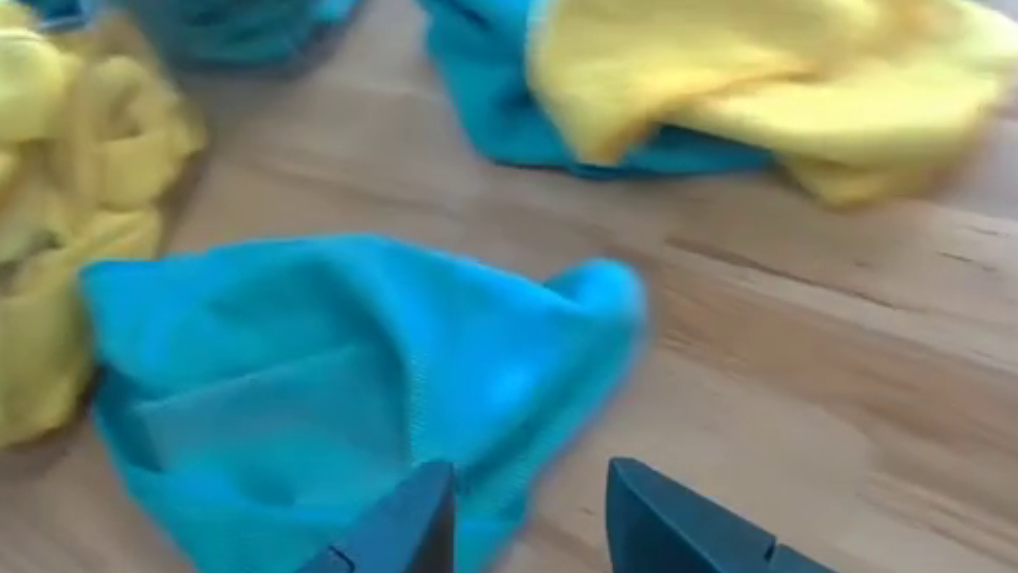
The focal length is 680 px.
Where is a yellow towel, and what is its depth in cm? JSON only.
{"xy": [853, 80], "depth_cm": 25.6}
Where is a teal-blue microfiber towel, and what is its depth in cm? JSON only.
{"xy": [325, 360], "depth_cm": 27.7}
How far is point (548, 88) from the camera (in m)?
0.270
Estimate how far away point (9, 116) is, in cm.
28.1
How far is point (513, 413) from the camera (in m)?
0.240
